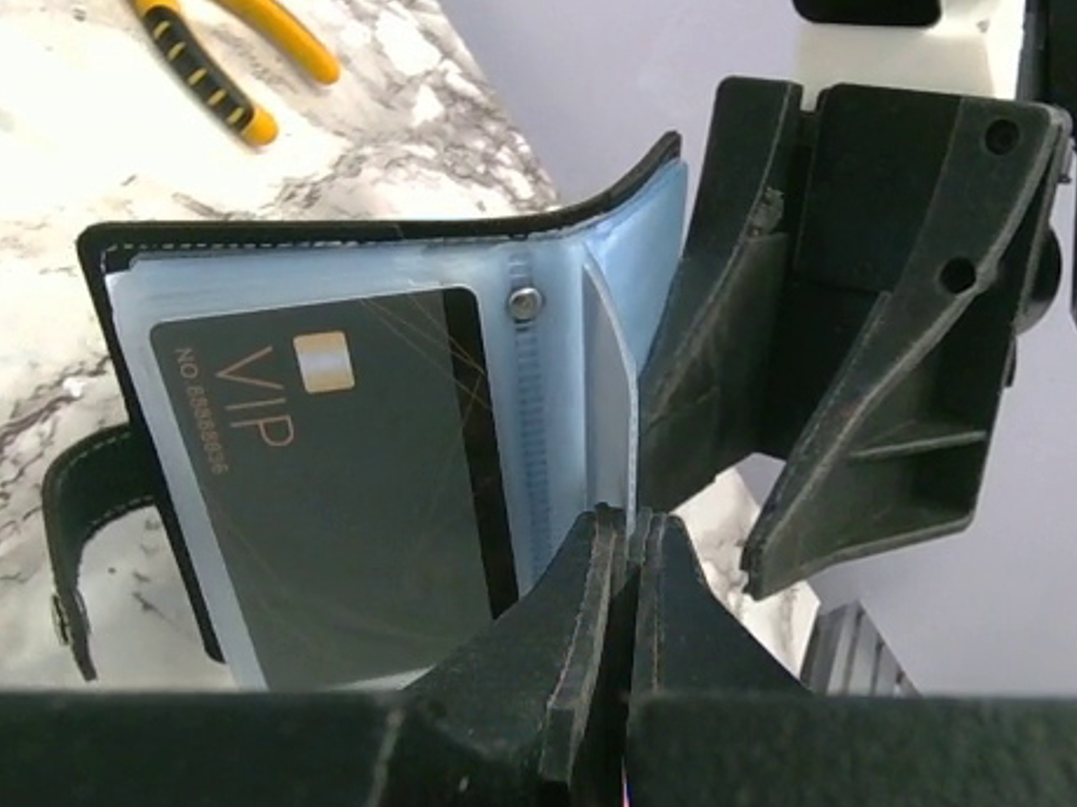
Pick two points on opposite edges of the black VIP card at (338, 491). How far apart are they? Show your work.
Physical size ~ 5.5 cm
Edge pixels: (209, 509), (500, 469)
Size in pixels = sqrt((500 - 209)**2 + (509 - 469)**2) = 294 px
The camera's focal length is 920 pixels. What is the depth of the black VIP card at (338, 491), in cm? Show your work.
Distance = focal length * physical size / size in pixels = 920 * 5.5 / 294 = 17.2 cm
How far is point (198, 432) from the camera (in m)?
0.164
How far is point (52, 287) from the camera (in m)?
0.266
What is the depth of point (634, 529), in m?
0.132
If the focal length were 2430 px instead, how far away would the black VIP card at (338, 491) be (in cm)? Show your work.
Distance = focal length * physical size / size in pixels = 2430 * 5.5 / 294 = 45.5 cm
